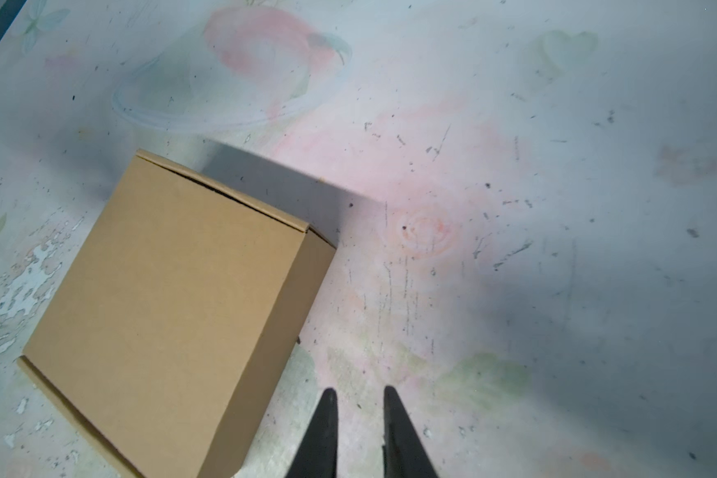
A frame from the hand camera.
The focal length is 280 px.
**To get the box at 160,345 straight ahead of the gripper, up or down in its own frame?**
Down.

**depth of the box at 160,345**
About 0.159 metres.

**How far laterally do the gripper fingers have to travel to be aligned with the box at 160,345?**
0.110 metres left.

